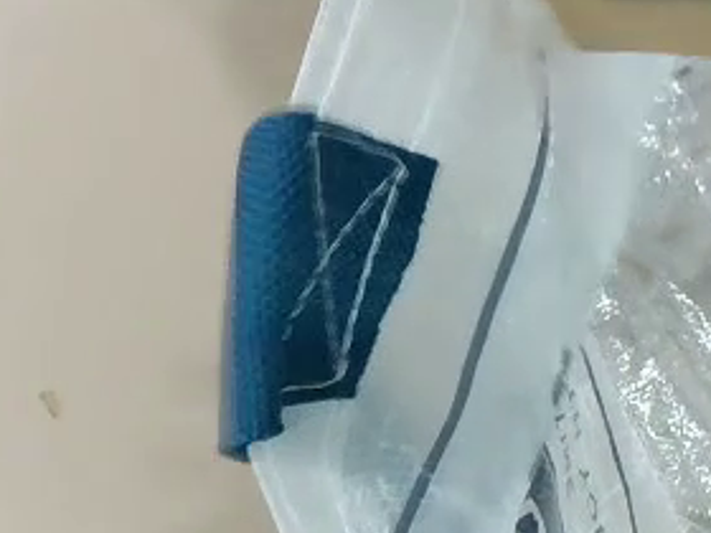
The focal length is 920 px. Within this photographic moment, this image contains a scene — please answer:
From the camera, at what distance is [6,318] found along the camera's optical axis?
1.270ft

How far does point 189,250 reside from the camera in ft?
1.25

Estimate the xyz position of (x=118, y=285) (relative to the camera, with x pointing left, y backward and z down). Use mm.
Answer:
(101, -383, 7)

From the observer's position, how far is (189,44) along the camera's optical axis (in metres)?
0.39

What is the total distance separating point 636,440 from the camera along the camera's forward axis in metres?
0.33

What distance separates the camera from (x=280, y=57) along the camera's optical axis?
0.39 metres

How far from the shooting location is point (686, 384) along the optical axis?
1.087 feet

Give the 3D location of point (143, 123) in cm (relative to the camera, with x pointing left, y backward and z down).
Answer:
(9.2, -39.1, -6.3)

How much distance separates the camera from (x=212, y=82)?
390mm

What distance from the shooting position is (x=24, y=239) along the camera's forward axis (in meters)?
0.39

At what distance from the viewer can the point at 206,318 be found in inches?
14.86
